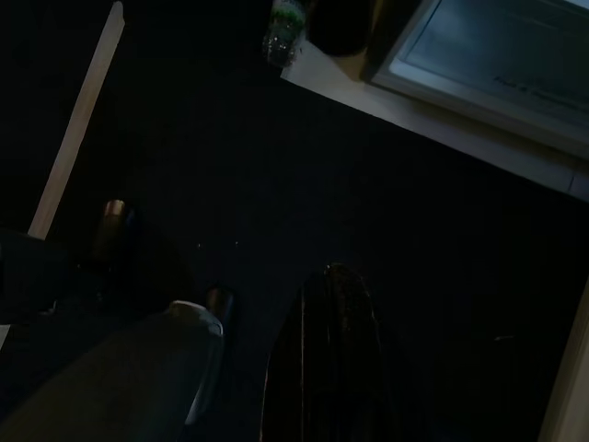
Pixel [330, 162] is how far from the camera (inches)? Tell me briefly.
Answer:
Around 23.8 in.
the depth at pixel [323, 158] (inches)? Tell me briefly.
Answer:
23.9 in, roughly.
the depth at pixel [222, 218] (inches)? Tell me briefly.
Answer:
Roughly 23.9 in.
